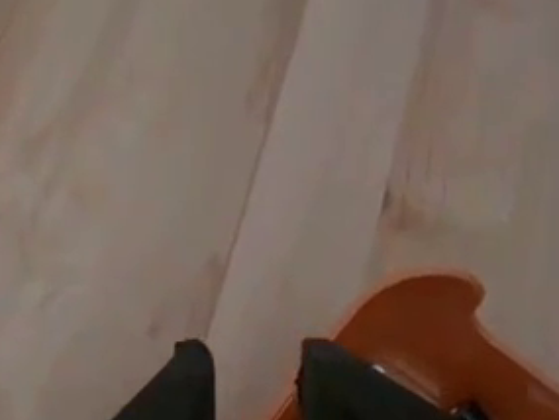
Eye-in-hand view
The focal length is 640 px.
How do the orange tray near 536,415 and the point at 558,134 compare, which is closer to the camera?
the orange tray near 536,415
How do the point at 444,301 and the point at 44,157 compare, which is closer to the camera?
the point at 444,301
How do the point at 408,328 and the point at 524,138 compare, which is closer to the camera?
the point at 408,328
What's the camera depth reading for the point at 265,348? Report lengths in cm.
21.1 cm
How far is the point at 157,165 from where the picture was taken? Report lengths in cm.
22.6 cm
